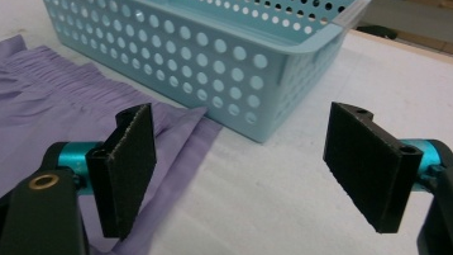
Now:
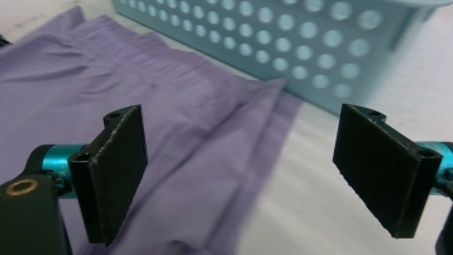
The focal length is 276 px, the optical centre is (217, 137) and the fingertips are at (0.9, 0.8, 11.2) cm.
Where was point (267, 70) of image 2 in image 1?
[192, 99]
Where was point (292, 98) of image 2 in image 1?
[213, 123]
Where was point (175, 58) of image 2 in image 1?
[106, 87]
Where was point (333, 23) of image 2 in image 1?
[236, 62]
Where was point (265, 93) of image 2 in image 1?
[187, 119]
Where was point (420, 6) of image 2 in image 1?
[291, 54]
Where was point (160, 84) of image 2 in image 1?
[89, 109]
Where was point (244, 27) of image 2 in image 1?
[171, 62]
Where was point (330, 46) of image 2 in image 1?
[236, 80]
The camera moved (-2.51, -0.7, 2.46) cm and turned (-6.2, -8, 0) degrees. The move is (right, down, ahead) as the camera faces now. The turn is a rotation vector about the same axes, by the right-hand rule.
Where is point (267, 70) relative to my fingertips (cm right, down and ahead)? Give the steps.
In image 1: (192, 99)
Lens distortion: small
Corrected for the turn = (192, 99) rotated by (6.2, 8, 0) degrees = (231, 68)
Disparity in x = 231 - 267 = -36 px
Pixels from centre = 231 - 217 = 14 px
Depth = (focal length · move right - pixels from centre · move ahead) / disparity = (276 · (-2.51) - 14 · 2.46) / (-36) = (-692.76 - 34.44) / (-36) = -727.2 / (-36) = 20.2 cm
Right of the camera = (x - centre x) · depth / focal length = (267 - 217) · 20.2 / 276 = 3.7 cm
Down from the camera = (y - centre y) · depth / focal length = (70 - 137) · 20.2 / 276 = -4.9 cm
From the fingertips = (right, down, depth) - fingertips = (3.7, -4.9, 20.2) - (0.9, 0.8, 11.2) = (2.8, -5.7, 9.0) cm
Between the fingers? no
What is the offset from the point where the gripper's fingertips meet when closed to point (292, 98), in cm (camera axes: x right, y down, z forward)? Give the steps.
In image 1: (213, 123)
Lens distortion: small
Corrected for the turn = (213, 123) rotated by (6.2, 8, 0) degrees = (252, 92)
Disparity in x = 252 - 292 = -40 px
Pixels from centre = 252 - 217 = 35 px
Depth = (focal length · move right - pixels from centre · move ahead) / disparity = (276 · (-2.51) - 35 · 2.46) / (-40) = (-692.76 - 86.1) / (-40) = -778.86 / (-40) = 19.5 cm
Right of the camera = (x - centre x) · depth / focal length = (292 - 217) · 19.5 / 276 = 5.3 cm
Down from the camera = (y - centre y) · depth / focal length = (98 - 137) · 19.5 / 276 = -2.8 cm
From the fingertips = (right, down, depth) - fingertips = (5.3, -2.8, 19.5) - (0.9, 0.8, 11.2) = (4.4, -3.6, 8.3) cm
Between the fingers? no
